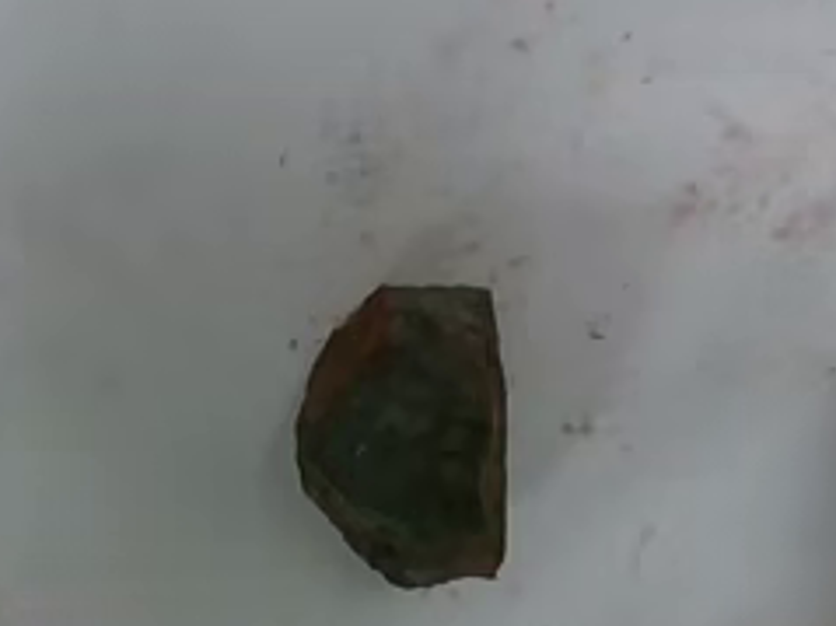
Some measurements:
How long is it, the dark rock?
Answer:
approx. 0.027 m
